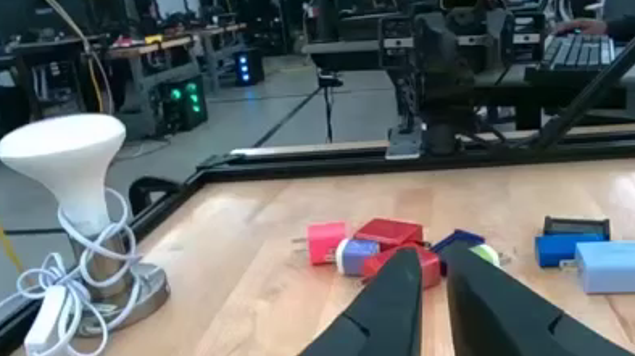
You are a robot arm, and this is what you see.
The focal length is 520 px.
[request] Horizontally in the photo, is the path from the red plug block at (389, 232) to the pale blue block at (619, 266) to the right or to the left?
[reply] Right.
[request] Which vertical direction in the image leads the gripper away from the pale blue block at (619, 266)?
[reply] Up.
